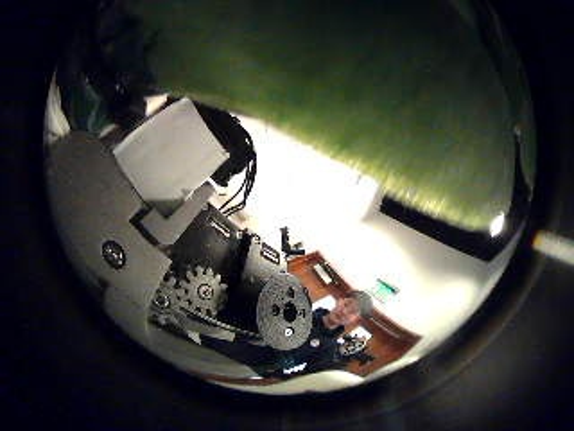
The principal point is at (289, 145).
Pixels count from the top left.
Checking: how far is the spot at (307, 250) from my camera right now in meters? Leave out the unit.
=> 1.35
